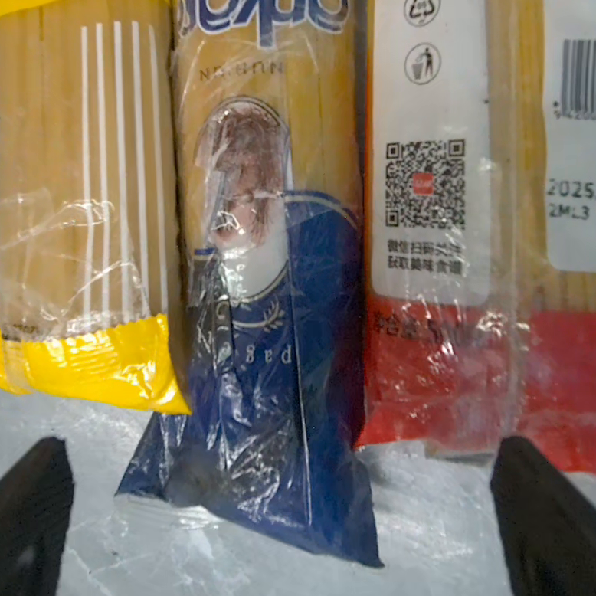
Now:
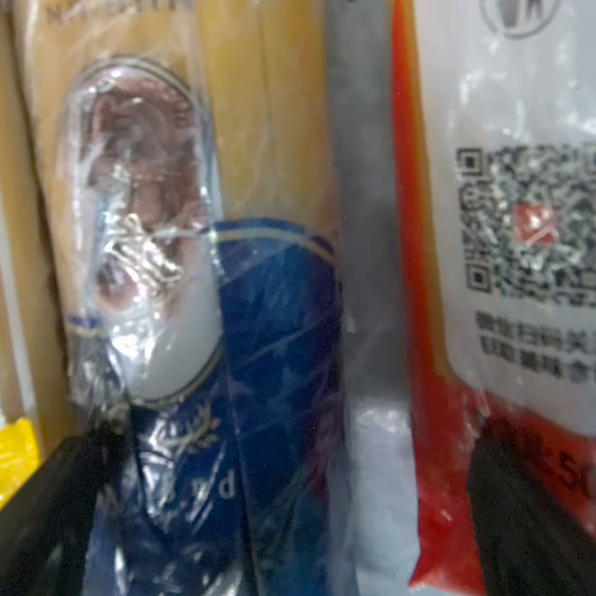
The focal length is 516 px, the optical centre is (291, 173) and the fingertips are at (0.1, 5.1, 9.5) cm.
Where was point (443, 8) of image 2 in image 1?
[387, 68]
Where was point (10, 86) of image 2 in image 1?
[168, 118]
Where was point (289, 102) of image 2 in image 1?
[333, 128]
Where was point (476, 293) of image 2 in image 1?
[390, 228]
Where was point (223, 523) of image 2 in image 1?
[282, 379]
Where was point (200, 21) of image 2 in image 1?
[286, 79]
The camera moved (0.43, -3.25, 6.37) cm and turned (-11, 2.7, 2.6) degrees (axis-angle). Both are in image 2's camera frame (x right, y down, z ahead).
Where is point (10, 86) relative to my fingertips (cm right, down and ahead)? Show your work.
Same point in image 1: (168, 118)
Lens distortion: small
Corrected for the turn = (168, 118) rotated by (11, -2.7, -2.6) degrees = (132, 20)
Parallax in x = 132 - 10 = 122 px
Pixels from centre = 132 - 291 = -159 px
Depth = (focal length × move right - pixels from centre × move ahead) / parallax = (516 × 0.43 - (-159) × 6.37) / 122 = (221.88 - (-1012.83)) / 122 = 1234.71 / 122 = 10.1 cm
Right of the camera = (x - centre x) × depth / focal length = (10 - 291) × 10.1 / 516 = -5.5 cm
Down from the camera = (y - centre y) × depth / focal length = (86 - 173) × 10.1 / 516 = -1.7 cm
Offset = (right, down, depth) - fingertips = (-5.5, -1.7, 10.1) - (0.1, 5.1, 9.5) = (-5.6, -6.8, 0.6) cm
If I closed now, would that point be between the fingertips? no
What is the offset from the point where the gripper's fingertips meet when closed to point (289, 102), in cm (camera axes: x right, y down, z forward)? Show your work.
Same point in image 1: (333, 128)
Lens distortion: small
Corrected for the turn = (333, 128) rotated by (11, -2.7, -2.6) degrees = (305, 24)
Parallax in y = 24 - 102 = -78 px
Pixels from centre = 24 - 173 = -149 px
Depth = (focal length × move down - pixels from centre × move ahead) / parallax = (516 × (-3.25) - (-149) × 6.37) / (-78) = (-1677 - (-949.13)) / (-78) = -727.87 / (-78) = 9.3 cm
Right of the camera = (x - centre x) × depth / focal length = (289 - 291) × 9.3 / 516 = 0.0 cm
Down from the camera = (y - centre y) × depth / focal length = (102 - 173) × 9.3 / 516 = -1.3 cm
Offset = (right, down, depth) - fingertips = (0.0, -1.3, 9.3) - (0.1, 5.1, 9.5) = (-0.1, -6.4, -0.2) cm
If I closed now, would that point be between the fingertips? no
